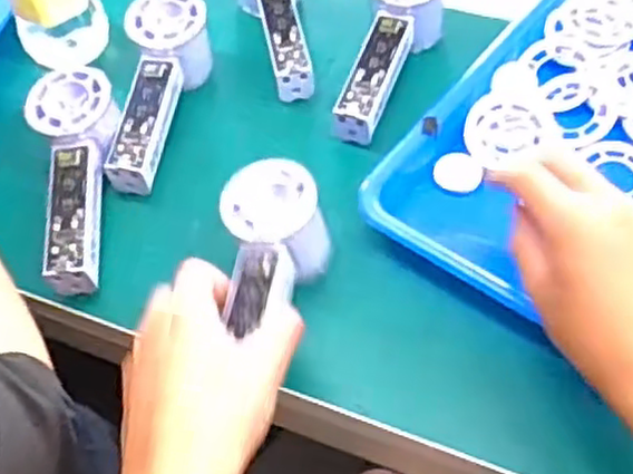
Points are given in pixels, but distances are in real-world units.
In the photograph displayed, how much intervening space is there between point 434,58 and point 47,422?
385 millimetres

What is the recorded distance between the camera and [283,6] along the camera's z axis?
1.976 ft

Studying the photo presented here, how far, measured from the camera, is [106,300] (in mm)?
516

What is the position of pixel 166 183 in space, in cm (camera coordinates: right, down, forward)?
(-10.5, -3.7, 57.1)

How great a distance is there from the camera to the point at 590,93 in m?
0.56

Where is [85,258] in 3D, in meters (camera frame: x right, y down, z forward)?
(-0.141, 0.013, 0.500)

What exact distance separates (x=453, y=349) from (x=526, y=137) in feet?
0.50

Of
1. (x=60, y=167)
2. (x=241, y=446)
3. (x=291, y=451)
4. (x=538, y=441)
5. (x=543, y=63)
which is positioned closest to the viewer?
(x=241, y=446)

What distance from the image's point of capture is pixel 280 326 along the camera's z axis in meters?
0.42

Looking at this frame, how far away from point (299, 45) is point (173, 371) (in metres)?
0.29

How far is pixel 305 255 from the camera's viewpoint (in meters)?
0.50

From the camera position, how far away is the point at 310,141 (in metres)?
0.58

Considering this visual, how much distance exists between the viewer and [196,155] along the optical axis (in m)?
0.58

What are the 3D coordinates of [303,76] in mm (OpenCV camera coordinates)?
(-9, -114, 577)

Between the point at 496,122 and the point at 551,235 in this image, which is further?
the point at 496,122

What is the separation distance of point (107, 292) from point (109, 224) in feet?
0.18

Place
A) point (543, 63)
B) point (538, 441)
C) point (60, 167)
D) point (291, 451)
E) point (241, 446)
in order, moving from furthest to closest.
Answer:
point (291, 451), point (543, 63), point (60, 167), point (538, 441), point (241, 446)

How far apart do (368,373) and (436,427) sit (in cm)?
5.1

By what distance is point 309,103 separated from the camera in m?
0.60

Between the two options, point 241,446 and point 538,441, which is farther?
point 538,441

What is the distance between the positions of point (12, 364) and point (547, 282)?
0.26m

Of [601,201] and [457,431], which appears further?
[457,431]

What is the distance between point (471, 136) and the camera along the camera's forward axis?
544mm
